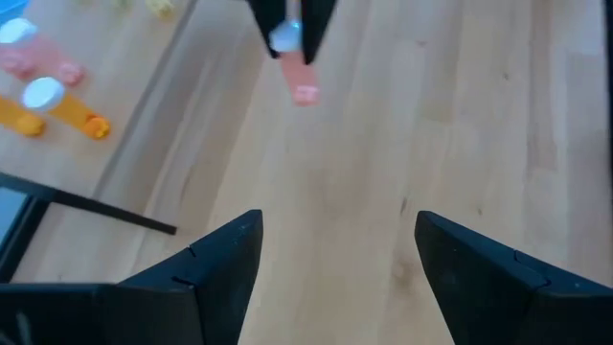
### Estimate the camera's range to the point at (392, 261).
Roughly 36.5 centimetres from the viewpoint.

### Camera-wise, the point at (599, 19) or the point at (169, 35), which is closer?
The nearer one is the point at (169, 35).

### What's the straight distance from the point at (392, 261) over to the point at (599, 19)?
It comes to 46.3 centimetres.

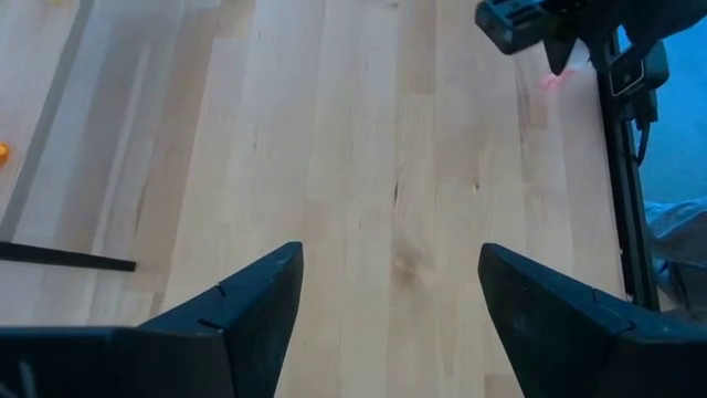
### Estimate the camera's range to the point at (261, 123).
Roughly 42.6 centimetres from the viewpoint.

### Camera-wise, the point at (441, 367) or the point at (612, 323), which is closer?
The nearer one is the point at (612, 323).

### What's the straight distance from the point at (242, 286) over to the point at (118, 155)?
It comes to 44.0 centimetres.

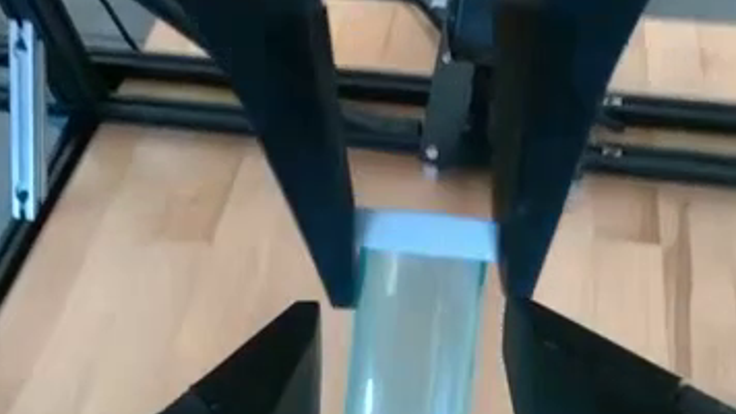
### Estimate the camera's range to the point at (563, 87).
Roughly 9.7 centimetres from the viewpoint.

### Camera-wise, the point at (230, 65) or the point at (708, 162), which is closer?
The nearer one is the point at (230, 65).

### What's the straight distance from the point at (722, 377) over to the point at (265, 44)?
It comes to 43.4 centimetres.

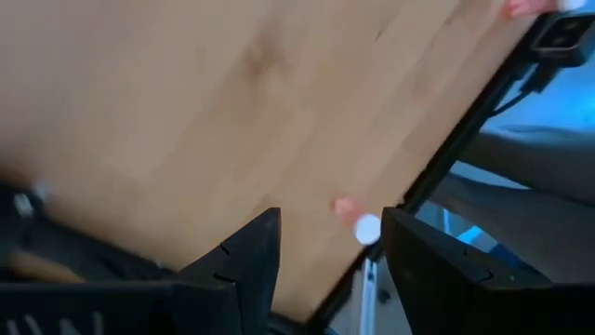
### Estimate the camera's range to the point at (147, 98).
Roughly 24.1 centimetres from the viewpoint.

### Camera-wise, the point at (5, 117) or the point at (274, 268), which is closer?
The nearer one is the point at (274, 268).

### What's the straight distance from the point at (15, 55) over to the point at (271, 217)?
It comes to 23.9 centimetres.

